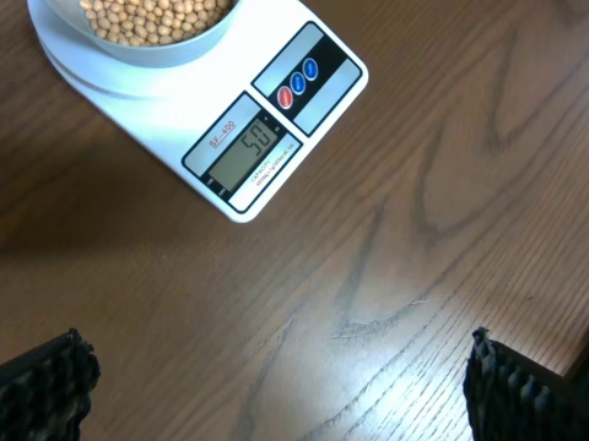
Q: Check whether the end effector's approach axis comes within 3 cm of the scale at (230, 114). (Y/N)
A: N
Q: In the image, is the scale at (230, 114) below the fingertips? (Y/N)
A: N
